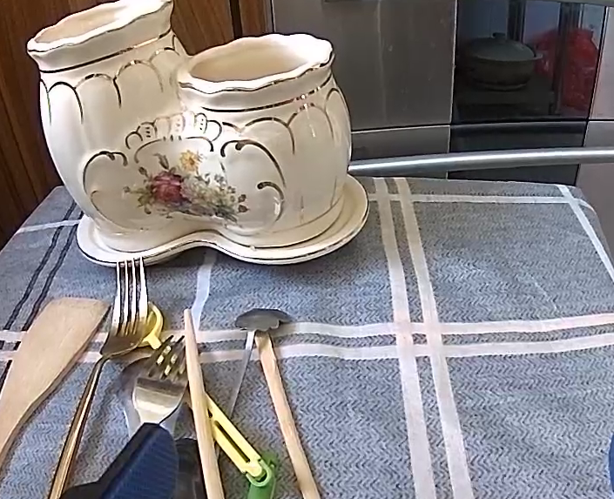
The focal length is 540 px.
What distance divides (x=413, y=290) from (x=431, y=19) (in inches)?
15.07

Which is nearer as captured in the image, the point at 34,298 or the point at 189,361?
the point at 189,361

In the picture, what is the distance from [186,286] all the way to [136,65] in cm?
12.9

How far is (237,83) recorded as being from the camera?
0.781 ft

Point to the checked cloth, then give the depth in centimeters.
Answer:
[526,407], 21.9 centimeters

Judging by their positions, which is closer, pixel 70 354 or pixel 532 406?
pixel 532 406

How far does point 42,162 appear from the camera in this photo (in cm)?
61.5

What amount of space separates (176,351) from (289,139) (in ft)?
0.393

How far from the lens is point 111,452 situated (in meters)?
0.225

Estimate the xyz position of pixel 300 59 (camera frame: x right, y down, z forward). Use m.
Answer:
(-0.006, -0.104, 0.282)

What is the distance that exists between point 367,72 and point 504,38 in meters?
0.164

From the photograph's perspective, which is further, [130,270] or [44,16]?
[44,16]

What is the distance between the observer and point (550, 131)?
63.2 centimetres

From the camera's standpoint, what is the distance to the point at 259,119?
0.814ft

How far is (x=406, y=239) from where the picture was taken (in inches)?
12.68

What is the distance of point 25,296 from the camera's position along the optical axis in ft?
1.059

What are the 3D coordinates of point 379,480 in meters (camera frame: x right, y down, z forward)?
(0.028, 0.094, 0.203)

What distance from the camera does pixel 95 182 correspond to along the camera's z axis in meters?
0.272
